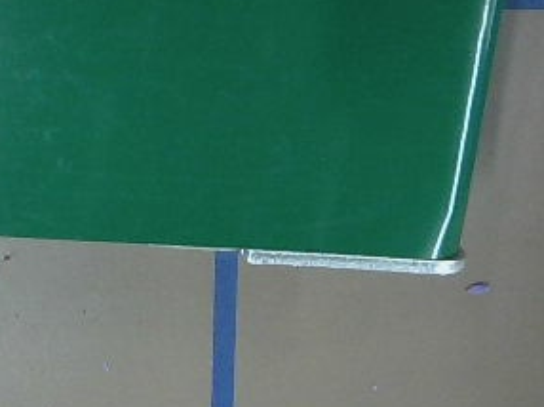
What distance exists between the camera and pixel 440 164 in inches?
12.13

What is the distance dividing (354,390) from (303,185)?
5.96 inches

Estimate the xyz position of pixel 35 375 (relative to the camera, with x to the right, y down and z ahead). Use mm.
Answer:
(-105, 76, 394)

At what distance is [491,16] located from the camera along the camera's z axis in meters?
0.292

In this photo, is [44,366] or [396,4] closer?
[396,4]

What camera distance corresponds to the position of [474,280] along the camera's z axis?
0.409 metres

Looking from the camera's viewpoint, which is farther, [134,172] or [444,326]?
[444,326]

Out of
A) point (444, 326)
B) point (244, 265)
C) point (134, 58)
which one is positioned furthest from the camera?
point (444, 326)

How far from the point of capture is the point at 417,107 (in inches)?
11.78

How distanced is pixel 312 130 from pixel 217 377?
15.6 cm

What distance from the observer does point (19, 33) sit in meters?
0.272

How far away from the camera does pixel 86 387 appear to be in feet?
1.313

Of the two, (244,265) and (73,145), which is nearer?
(73,145)

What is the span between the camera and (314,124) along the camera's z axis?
29.6 cm

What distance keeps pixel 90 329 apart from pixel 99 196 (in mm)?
114

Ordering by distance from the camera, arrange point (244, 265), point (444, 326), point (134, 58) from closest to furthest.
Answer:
point (134, 58) → point (244, 265) → point (444, 326)

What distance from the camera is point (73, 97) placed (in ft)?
0.924

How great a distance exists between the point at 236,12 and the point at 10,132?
83mm

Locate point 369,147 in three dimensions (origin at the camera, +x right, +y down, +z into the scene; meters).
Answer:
(0.033, -0.019, 0.302)

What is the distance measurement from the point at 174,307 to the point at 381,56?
16.0cm

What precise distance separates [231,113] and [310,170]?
35 millimetres

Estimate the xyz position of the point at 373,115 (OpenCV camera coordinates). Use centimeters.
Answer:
(3.4, -3.0, 29.8)

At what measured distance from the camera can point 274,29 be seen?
28.2 cm
